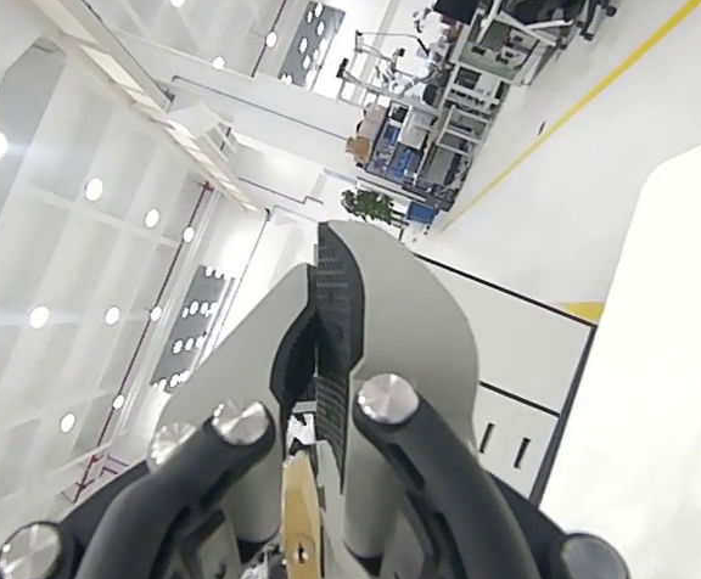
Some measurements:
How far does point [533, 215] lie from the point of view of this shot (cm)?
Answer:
Roughly 421cm.
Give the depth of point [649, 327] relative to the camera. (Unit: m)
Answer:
I'd estimate 0.52m.
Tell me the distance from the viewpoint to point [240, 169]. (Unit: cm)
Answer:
Roughly 732cm.
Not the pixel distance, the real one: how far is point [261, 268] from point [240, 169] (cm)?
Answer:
It comes to 131cm.
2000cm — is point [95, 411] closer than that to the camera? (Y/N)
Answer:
Y
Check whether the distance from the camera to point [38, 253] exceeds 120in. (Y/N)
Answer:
Y
